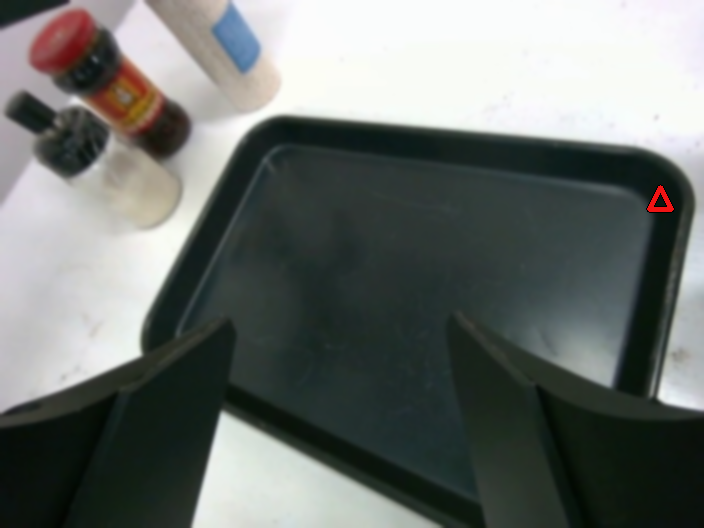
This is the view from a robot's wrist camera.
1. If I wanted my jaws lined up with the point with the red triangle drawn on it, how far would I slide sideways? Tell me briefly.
18.8 cm right, approximately.
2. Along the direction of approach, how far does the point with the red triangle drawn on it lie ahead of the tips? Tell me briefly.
Looks like 11.3 cm.
